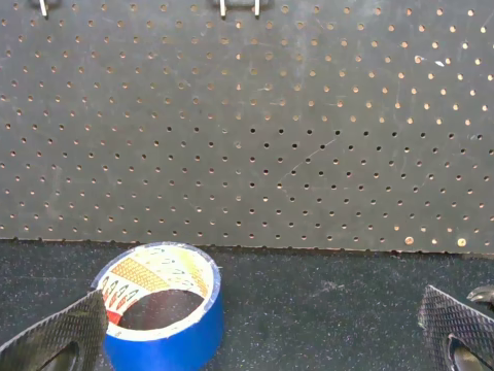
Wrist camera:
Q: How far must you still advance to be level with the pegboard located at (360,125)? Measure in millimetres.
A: About 217 millimetres along the axis.
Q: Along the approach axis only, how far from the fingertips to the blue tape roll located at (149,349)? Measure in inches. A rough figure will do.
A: The blue tape roll located at (149,349): 2 inches.
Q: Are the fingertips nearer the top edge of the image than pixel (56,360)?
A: Yes.
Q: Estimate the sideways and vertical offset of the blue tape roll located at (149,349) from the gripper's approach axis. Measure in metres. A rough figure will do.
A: The gripper should go 0.07 metres left and 0.10 metres down.
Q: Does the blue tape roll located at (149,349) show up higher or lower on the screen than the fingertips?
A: The blue tape roll located at (149,349) is lower in the picture.
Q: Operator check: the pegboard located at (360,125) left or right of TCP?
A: Pretty sure it's right.
